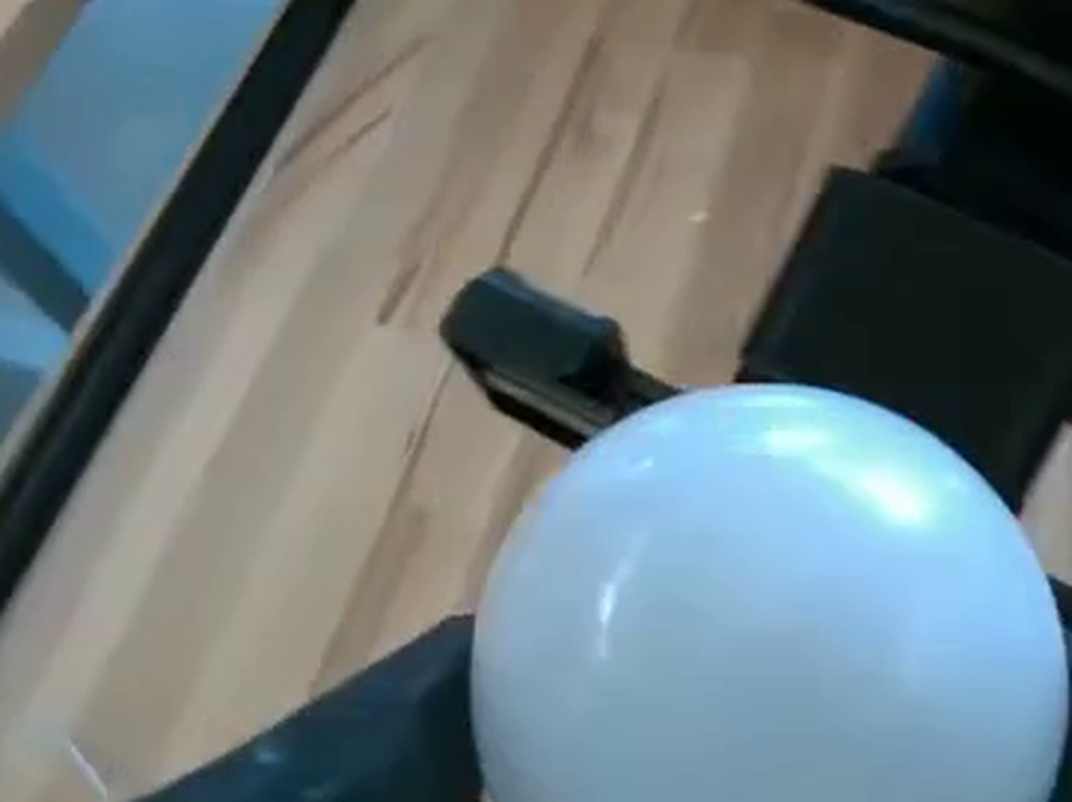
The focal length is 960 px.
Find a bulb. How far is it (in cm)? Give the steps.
Position in the image: (770, 640)
Edges: (473, 686), (1064, 686)
Apparent size = 1064 - 473 = 591 px
Real size ≈ 5.5 cm
Depth = focal length · real size / apparent size = 960 · 5.5 / 591 = 8.9 cm
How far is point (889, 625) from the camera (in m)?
0.086
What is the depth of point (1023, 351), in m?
0.139
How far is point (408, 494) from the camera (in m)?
0.424
